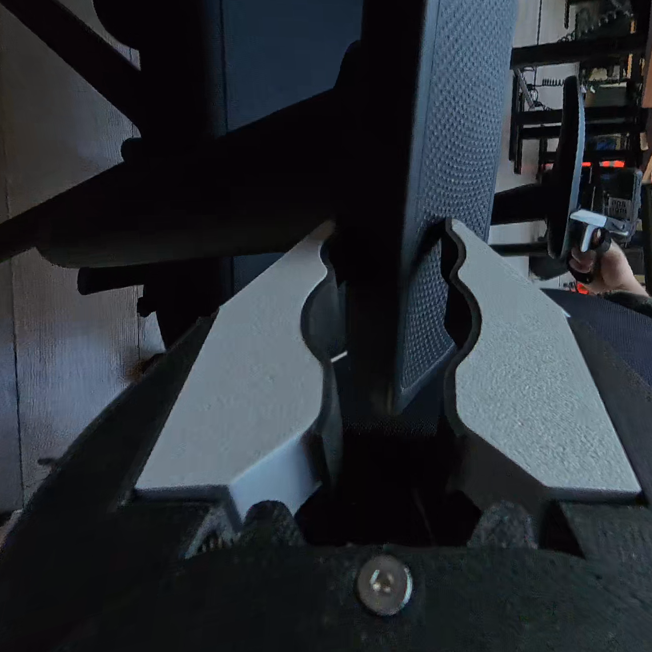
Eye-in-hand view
Where along the depth axis is the surface at x=420, y=146, counting from the camera? (in mm)
About 97mm
Where along the depth axis is the surface at x=575, y=482, counting from the camera? (in mm)
About 63mm
Where along the depth axis is the surface at x=158, y=251, counting from the camera? (in mm)
About 202mm
Where along the depth axis is the surface at x=217, y=152, counting from the camera? (in mm)
About 163mm
